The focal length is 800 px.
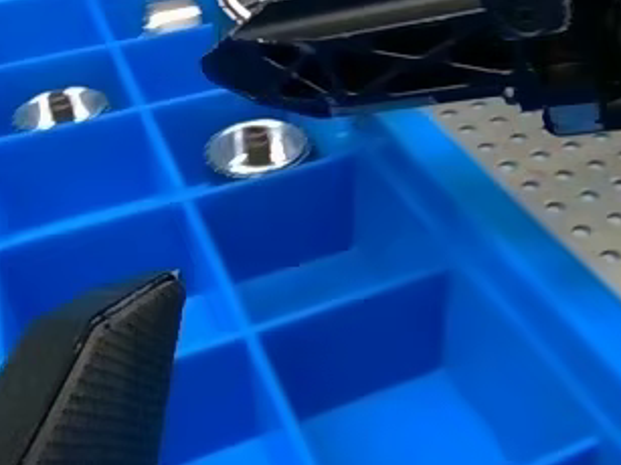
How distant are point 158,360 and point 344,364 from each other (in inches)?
4.10

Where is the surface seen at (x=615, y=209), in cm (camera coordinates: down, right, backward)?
(-0.8, 10.8, -27.6)

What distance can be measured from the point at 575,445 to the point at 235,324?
78 millimetres

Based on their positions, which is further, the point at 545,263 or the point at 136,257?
the point at 136,257

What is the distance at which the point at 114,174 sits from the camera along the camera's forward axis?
261 mm

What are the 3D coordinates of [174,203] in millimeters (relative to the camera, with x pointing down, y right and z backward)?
(-8, -36, -220)

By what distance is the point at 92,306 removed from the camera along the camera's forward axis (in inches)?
3.46

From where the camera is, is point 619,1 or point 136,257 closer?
point 619,1

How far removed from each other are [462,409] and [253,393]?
2.12 inches

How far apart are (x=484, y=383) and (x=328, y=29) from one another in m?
0.092

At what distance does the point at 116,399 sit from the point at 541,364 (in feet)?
0.344

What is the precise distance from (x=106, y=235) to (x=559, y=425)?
0.123 m

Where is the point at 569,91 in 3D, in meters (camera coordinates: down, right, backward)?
(-0.025, 0.047, -0.141)

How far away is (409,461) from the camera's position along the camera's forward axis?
0.195 m

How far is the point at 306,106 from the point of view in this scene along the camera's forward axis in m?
0.180

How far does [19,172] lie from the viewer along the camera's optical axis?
24.9 centimetres

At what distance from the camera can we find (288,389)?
0.195 m

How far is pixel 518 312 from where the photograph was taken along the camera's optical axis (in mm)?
169

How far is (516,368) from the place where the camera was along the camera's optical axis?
0.175 m

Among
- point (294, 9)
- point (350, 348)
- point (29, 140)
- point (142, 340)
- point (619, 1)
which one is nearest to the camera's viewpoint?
point (142, 340)

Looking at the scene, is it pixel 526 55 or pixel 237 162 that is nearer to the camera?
pixel 526 55

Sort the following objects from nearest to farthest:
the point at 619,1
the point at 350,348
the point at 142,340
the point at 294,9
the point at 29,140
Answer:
the point at 142,340, the point at 619,1, the point at 294,9, the point at 350,348, the point at 29,140

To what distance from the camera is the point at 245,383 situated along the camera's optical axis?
187 millimetres
